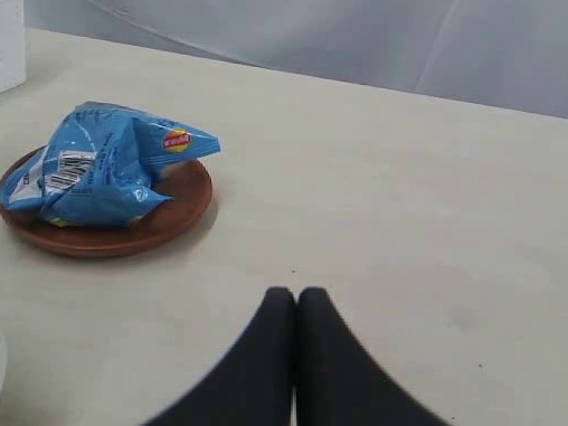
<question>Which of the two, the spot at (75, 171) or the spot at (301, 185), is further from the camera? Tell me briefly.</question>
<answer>The spot at (301, 185) is further.</answer>
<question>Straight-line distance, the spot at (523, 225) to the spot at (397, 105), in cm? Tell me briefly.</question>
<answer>It comes to 22.7 centimetres.</answer>
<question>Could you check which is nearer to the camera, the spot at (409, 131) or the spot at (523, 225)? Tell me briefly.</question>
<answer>The spot at (523, 225) is the nearer one.</answer>
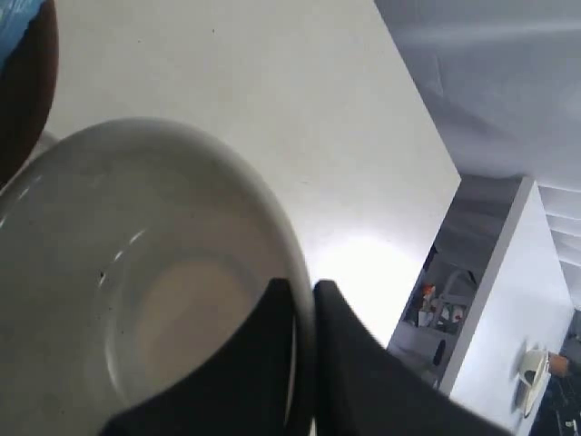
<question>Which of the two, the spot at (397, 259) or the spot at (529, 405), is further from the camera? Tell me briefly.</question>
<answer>The spot at (529, 405) is further.</answer>
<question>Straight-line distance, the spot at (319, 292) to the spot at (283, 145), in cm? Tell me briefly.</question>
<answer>It comes to 28.6 centimetres.</answer>
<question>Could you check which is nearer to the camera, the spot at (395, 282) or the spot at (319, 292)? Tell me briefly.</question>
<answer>The spot at (319, 292) is the nearer one.</answer>
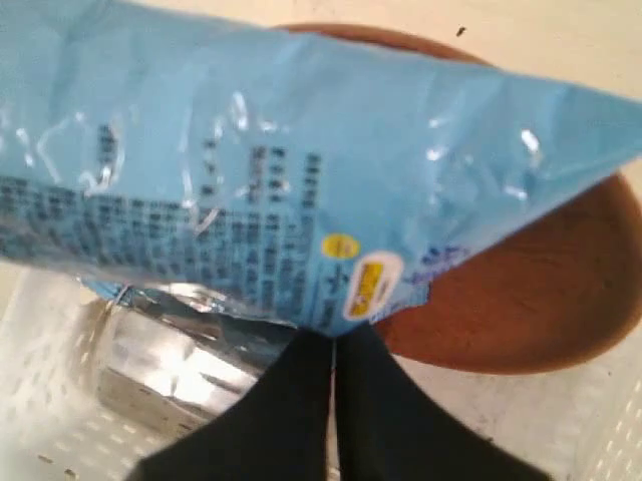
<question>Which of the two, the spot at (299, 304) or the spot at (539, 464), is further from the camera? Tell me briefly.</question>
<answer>The spot at (539, 464) is further.</answer>
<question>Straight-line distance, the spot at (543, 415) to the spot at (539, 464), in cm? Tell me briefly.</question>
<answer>It comes to 2.1 centimetres.</answer>
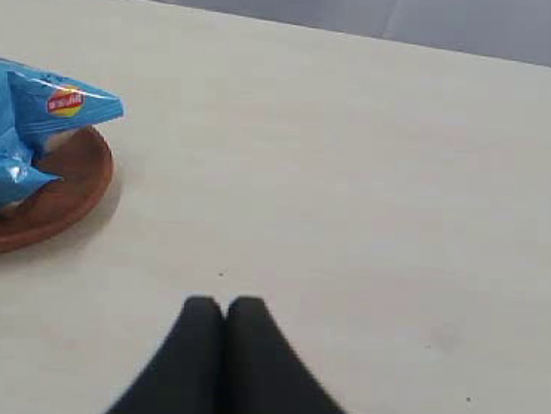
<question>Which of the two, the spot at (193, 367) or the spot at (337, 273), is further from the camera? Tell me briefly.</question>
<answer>The spot at (337, 273) is further.</answer>
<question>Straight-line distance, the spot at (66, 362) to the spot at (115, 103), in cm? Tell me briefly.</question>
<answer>It comes to 15.6 centimetres.</answer>
